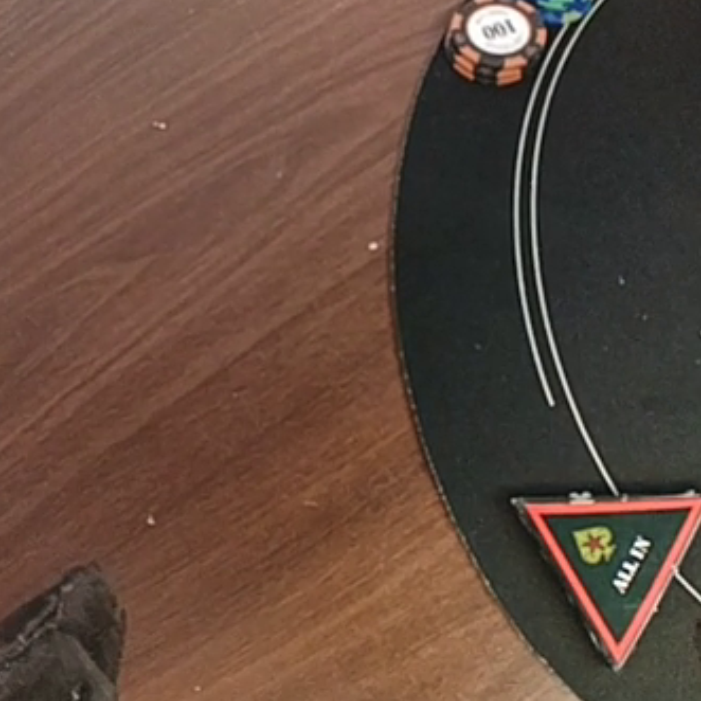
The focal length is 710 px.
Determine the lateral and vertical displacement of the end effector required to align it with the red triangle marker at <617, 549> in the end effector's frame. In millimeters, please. 67 mm to the right, 86 mm down
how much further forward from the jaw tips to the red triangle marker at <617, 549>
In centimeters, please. 8.8 cm
